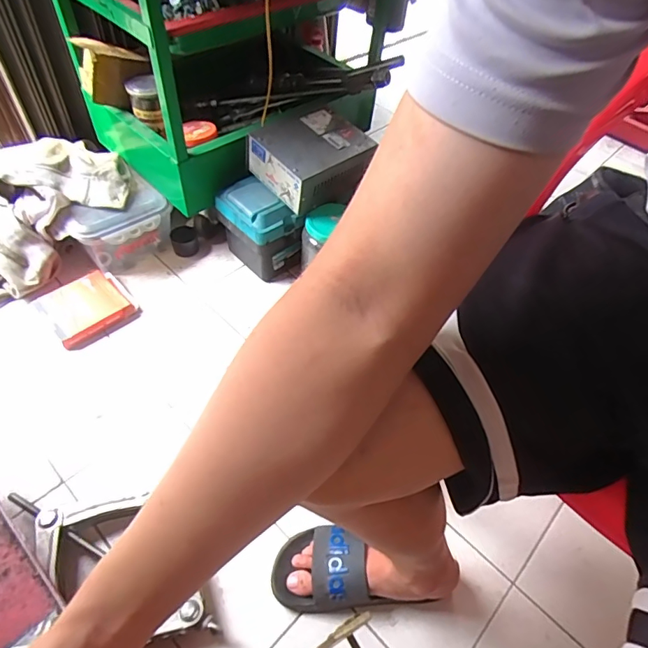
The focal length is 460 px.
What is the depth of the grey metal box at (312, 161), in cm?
96.8
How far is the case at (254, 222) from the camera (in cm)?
101.5
